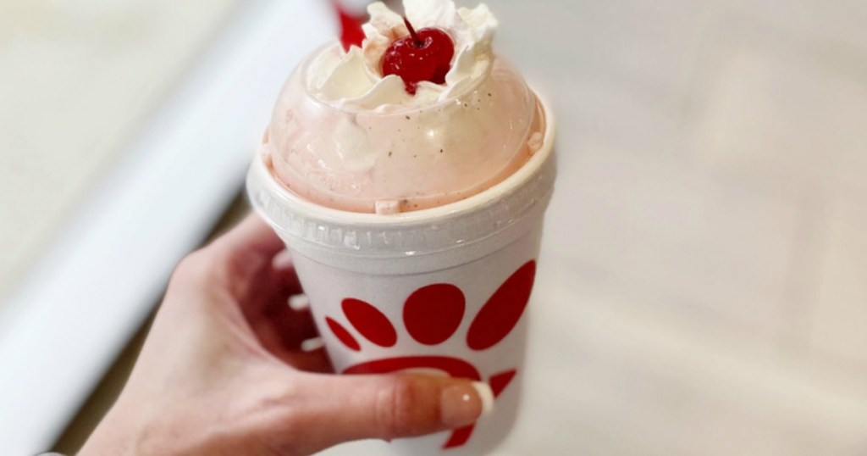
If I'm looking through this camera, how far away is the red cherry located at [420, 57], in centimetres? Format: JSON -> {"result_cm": 31.8}
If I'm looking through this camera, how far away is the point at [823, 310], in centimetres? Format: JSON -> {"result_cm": 47.1}
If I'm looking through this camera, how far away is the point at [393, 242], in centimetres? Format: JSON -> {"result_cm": 31.3}
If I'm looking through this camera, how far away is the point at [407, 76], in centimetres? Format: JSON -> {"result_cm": 32.0}
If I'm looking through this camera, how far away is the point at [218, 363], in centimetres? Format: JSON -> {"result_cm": 36.5}
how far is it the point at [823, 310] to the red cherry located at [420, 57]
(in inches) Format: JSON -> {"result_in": 9.4}
